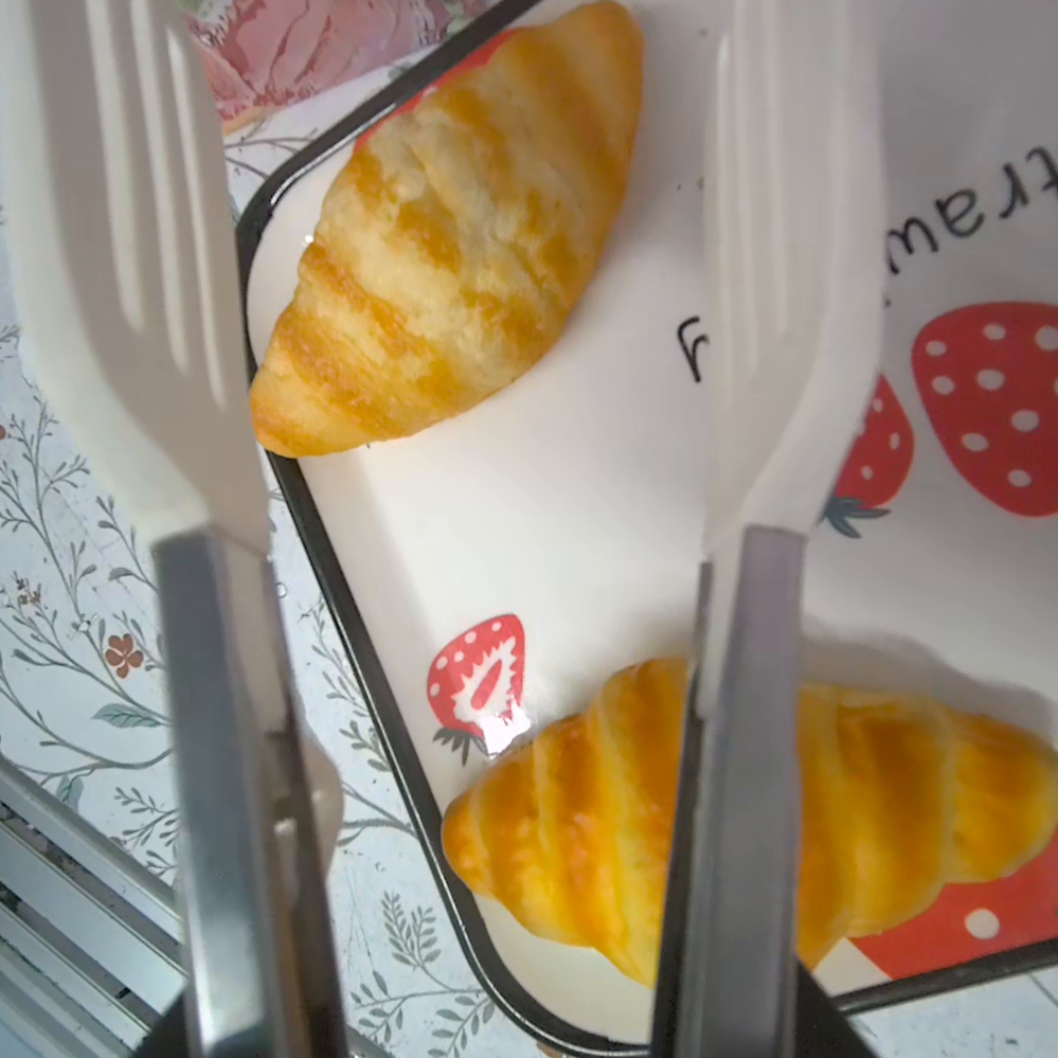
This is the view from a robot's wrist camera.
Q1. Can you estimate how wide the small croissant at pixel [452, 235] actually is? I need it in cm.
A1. Edge to edge, the small croissant at pixel [452, 235] spans 6.8 cm.

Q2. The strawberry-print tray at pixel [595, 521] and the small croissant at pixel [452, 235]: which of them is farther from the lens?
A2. Comparing the strawberry-print tray at pixel [595, 521] with the small croissant at pixel [452, 235], the object at greater depth is the strawberry-print tray.

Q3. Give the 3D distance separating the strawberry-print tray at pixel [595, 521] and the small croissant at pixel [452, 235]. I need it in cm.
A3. The estimated distance from the small croissant at pixel [452, 235] to the strawberry-print tray at pixel [595, 521] is 8.4 cm.

